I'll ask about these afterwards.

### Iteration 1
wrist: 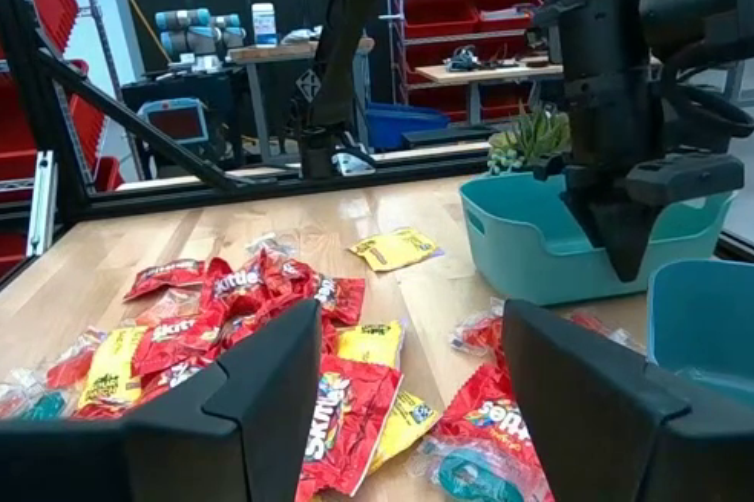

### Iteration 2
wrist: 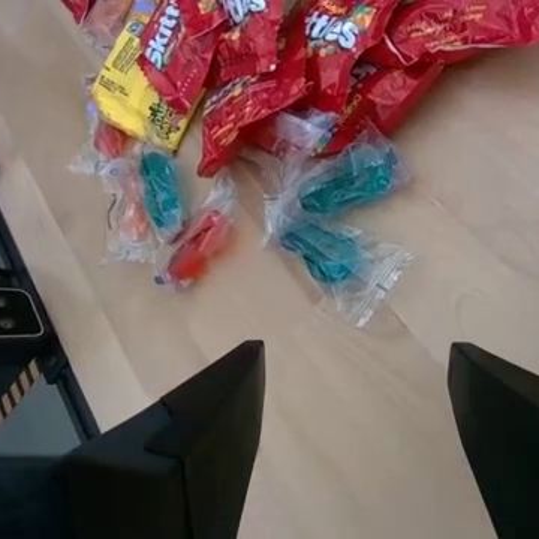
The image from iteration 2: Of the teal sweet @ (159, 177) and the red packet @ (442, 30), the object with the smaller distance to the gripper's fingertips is the red packet.
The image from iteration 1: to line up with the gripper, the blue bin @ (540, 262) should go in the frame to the left.
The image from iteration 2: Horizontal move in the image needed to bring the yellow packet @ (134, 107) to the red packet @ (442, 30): right.
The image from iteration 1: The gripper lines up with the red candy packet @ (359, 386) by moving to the left.
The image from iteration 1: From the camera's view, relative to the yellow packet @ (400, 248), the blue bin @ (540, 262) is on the right.
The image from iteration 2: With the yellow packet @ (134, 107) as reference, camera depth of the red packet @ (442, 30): closer.
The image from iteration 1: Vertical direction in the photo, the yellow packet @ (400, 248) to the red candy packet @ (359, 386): down.
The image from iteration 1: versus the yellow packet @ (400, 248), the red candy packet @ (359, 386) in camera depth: closer
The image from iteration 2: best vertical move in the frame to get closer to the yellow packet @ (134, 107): up
